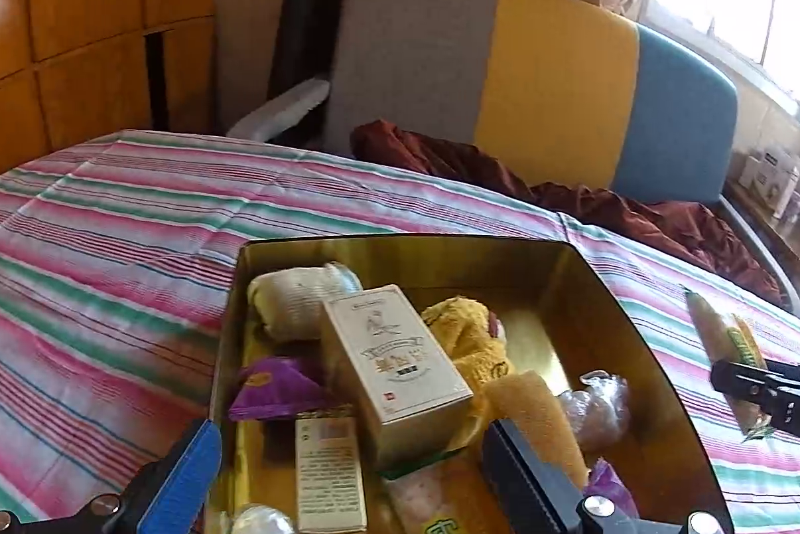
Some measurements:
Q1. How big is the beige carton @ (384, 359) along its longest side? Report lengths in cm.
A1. About 10.5 cm.

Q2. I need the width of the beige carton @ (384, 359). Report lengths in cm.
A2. About 5.6 cm.

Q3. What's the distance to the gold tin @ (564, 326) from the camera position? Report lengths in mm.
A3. About 314 mm.

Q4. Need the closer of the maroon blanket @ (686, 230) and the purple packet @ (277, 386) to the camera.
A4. The purple packet.

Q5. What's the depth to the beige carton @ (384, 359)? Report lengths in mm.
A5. About 212 mm.

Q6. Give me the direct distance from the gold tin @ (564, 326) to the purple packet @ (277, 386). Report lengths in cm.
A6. About 24.6 cm.

